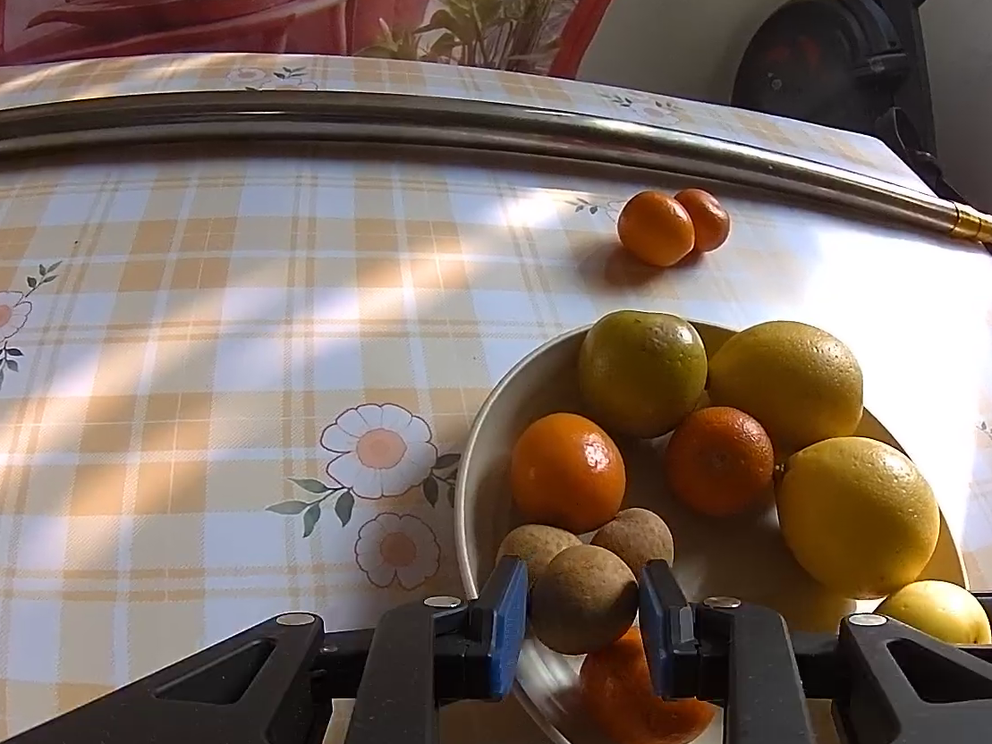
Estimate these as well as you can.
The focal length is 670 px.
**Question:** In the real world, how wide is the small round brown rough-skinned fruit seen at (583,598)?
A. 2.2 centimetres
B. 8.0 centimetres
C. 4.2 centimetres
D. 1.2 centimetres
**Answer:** A

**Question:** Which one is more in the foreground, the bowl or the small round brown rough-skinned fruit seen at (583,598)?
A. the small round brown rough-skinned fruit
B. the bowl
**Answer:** A

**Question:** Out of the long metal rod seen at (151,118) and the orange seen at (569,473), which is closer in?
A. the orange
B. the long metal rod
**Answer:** A

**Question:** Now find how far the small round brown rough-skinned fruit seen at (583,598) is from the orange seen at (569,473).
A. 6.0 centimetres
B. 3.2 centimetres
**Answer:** A

